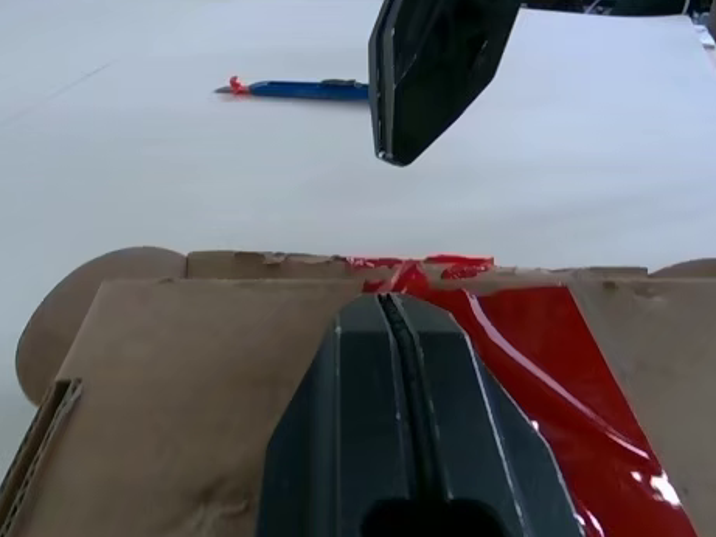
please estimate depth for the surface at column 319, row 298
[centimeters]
11.7 cm

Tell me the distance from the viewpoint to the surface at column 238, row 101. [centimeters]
40.0 cm

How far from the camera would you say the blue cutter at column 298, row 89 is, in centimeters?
41.1 cm

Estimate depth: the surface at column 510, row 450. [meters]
0.062 m

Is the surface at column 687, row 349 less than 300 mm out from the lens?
yes

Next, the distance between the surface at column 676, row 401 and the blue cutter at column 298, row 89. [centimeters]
35.1 cm

